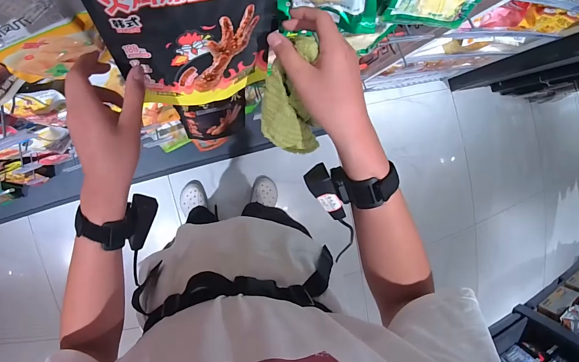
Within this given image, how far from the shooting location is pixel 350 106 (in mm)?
337

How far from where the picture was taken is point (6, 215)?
117.1cm

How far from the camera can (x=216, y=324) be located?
0.323 metres

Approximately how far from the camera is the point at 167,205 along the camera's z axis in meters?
1.462

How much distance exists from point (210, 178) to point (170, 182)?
7.28 inches

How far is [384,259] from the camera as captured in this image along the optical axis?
0.391m

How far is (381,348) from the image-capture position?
28.7 cm

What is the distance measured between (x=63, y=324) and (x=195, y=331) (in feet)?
0.649

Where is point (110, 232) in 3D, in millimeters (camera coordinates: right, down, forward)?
(-194, 56, 328)

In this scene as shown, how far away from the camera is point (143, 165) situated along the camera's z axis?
124.1cm

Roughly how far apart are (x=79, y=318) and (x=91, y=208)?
0.150m

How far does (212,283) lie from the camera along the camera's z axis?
1.387 feet

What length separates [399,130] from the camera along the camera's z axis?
1.810 metres

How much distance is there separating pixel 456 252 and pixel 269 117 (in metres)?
1.877

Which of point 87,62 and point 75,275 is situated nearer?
point 87,62

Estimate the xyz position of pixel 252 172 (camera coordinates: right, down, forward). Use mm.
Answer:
(-168, -41, 1536)

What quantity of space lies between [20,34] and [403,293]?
0.549 metres

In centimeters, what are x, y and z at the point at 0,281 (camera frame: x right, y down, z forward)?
(-149.3, 53.8, 122.9)

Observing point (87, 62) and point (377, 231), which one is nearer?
point (87, 62)

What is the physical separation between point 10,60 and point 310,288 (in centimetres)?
50.9
